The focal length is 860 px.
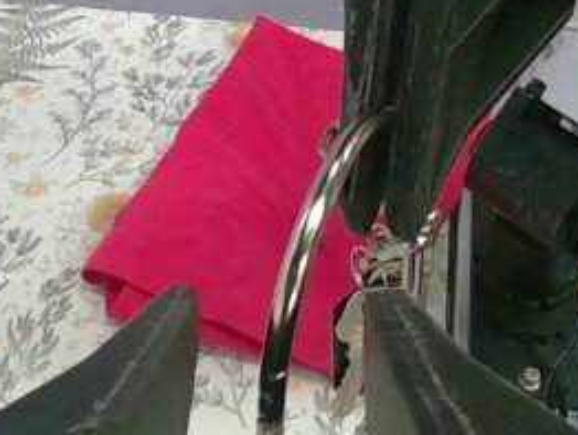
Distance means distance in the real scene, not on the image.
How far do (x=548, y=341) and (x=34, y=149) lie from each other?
40.7cm

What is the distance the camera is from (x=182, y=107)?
0.705 metres

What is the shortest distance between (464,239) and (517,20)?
0.416 metres

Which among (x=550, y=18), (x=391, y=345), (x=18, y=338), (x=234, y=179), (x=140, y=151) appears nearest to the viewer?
(x=391, y=345)

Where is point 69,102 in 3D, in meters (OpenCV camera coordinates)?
(-0.181, -0.095, 0.708)

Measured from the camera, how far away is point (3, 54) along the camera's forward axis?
0.751m

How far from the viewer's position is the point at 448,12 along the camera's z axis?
0.511ft

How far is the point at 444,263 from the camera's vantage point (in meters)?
0.593

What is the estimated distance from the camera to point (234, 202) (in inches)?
23.91

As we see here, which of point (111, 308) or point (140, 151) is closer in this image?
point (111, 308)

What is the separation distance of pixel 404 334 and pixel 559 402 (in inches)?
17.16

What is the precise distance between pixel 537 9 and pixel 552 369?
1.209 ft

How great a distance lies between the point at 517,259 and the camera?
1.760 ft

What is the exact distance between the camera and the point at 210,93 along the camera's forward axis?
2.266 ft

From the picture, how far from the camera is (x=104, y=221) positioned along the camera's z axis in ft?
2.039

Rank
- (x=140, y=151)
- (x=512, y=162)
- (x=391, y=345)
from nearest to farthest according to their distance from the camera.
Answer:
(x=391, y=345)
(x=512, y=162)
(x=140, y=151)

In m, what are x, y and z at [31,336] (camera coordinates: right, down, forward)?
(-0.165, 0.077, 0.555)

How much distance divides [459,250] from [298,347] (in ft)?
0.462

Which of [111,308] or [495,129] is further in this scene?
[111,308]

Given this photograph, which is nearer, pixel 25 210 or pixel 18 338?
pixel 18 338

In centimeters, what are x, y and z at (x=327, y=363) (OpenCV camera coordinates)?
(2.4, 8.9, 53.0)

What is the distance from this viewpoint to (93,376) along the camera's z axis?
10.0 cm

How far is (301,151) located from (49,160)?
19.5 cm
